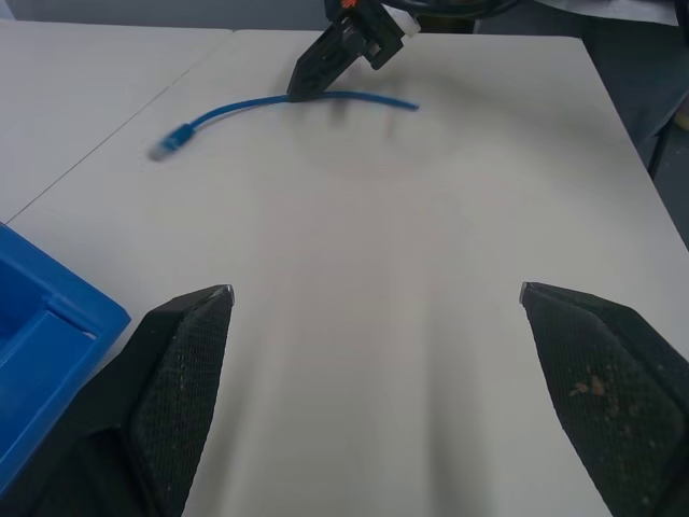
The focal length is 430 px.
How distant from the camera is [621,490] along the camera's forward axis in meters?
0.07

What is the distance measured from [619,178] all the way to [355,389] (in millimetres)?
235

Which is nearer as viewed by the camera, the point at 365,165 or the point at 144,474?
the point at 144,474

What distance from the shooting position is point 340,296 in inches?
8.65

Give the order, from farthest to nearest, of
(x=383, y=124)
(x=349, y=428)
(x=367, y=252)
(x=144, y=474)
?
1. (x=383, y=124)
2. (x=367, y=252)
3. (x=349, y=428)
4. (x=144, y=474)

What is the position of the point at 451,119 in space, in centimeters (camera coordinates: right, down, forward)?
(8.5, -11.2, 33.7)

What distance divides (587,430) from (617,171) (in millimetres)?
273

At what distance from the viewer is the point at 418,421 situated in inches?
6.85

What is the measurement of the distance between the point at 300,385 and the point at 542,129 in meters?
0.27

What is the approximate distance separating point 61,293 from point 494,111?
32.4cm

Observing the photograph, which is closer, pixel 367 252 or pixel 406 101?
pixel 367 252

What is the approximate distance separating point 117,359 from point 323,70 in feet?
1.00

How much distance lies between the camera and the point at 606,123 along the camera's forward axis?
332 mm

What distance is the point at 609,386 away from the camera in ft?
0.23

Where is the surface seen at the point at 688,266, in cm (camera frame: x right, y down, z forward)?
(18.6, 0.3, 22.6)

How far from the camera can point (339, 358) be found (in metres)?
0.20

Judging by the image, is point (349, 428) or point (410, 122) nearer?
point (349, 428)

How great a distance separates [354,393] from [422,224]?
0.379 ft

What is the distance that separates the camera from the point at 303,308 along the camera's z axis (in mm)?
215

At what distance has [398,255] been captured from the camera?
23.8 centimetres

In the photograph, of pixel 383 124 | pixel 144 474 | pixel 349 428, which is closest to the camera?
pixel 144 474

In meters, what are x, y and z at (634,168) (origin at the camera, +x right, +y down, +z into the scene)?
(0.202, -0.064, 0.292)

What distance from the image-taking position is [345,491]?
0.15 m
